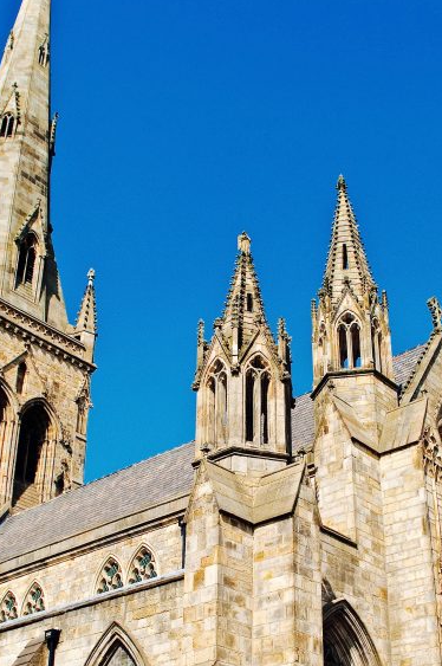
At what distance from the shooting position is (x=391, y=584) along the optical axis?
61.2ft

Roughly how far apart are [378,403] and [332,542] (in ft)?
13.5

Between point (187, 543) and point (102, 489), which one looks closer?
point (187, 543)

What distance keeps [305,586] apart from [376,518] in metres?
4.41

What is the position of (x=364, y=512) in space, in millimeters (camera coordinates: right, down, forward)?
(2818, 3518, 19056)

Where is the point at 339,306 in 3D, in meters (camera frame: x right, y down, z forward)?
(2.64, -0.56, 22.05)

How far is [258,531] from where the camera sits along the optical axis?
52.7 ft

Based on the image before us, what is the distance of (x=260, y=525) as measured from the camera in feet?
52.6

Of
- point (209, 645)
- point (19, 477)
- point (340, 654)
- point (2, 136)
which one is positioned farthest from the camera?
point (2, 136)

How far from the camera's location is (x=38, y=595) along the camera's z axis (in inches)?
1006

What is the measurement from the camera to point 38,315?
41.8 metres

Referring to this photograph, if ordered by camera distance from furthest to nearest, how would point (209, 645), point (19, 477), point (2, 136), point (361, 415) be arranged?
1. point (2, 136)
2. point (19, 477)
3. point (361, 415)
4. point (209, 645)

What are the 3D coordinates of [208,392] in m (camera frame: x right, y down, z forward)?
(-0.25, 1.20, 19.84)

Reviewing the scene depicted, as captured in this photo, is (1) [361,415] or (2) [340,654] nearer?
(2) [340,654]

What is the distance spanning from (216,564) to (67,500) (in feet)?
60.0

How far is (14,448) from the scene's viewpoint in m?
38.5

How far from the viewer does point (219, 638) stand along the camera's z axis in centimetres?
1466

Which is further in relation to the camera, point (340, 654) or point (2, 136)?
point (2, 136)

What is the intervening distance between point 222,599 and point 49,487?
2576cm

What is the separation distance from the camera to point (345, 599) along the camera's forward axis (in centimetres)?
1731

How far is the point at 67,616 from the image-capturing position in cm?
1890

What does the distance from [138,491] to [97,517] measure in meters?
1.55

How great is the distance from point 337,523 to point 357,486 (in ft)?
2.74
